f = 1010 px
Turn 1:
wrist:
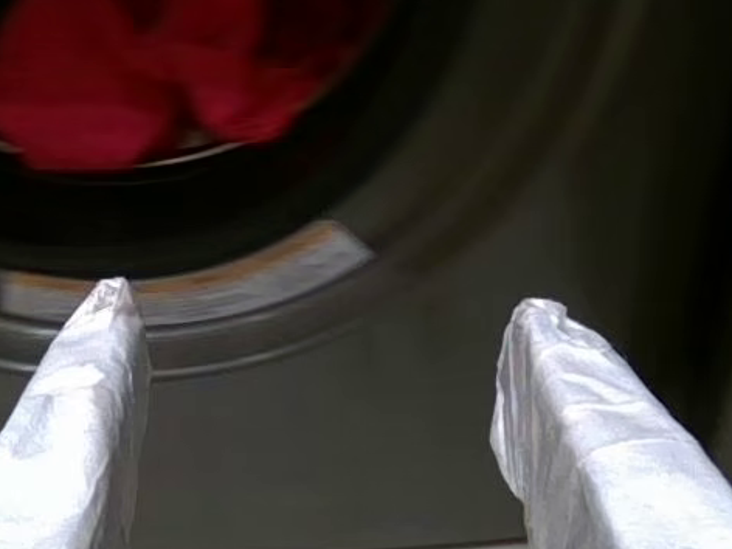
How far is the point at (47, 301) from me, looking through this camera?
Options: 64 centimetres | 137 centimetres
64 centimetres

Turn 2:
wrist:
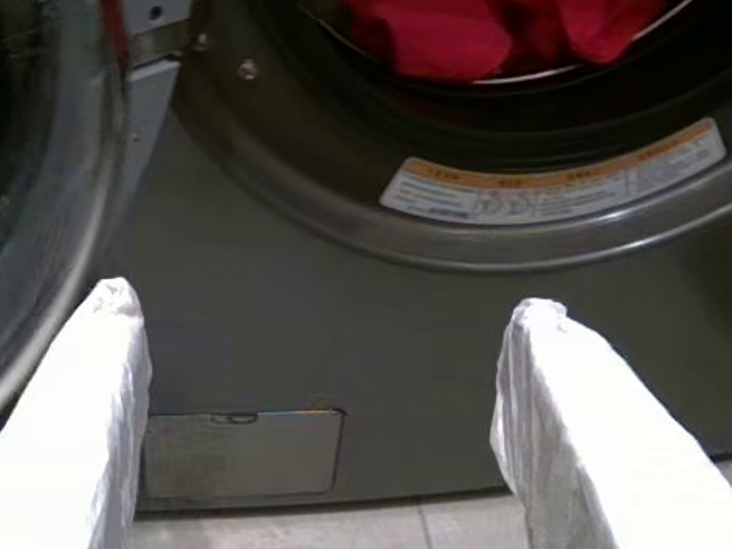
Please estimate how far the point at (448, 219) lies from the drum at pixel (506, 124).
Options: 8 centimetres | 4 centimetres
8 centimetres

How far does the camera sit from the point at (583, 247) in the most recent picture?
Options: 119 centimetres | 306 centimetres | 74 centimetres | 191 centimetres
74 centimetres

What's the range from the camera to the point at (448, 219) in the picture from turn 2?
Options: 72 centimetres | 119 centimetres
72 centimetres

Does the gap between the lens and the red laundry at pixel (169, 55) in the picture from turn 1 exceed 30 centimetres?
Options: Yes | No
Yes

